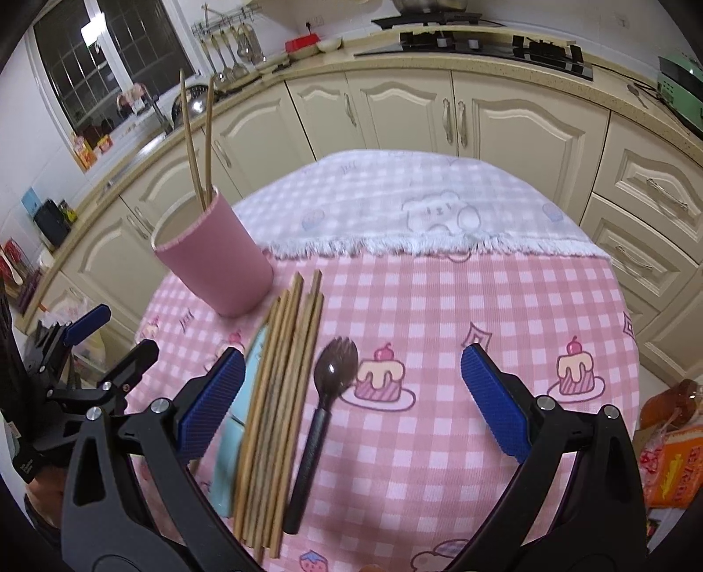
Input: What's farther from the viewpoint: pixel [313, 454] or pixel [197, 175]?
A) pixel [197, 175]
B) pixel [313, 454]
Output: A
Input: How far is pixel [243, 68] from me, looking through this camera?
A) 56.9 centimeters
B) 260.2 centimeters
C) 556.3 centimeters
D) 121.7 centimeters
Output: D
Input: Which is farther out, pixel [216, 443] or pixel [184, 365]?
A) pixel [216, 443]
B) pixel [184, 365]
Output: B
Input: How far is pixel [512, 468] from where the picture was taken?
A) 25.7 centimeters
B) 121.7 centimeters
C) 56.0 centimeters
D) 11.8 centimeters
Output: D
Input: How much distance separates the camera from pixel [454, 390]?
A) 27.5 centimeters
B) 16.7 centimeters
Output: B
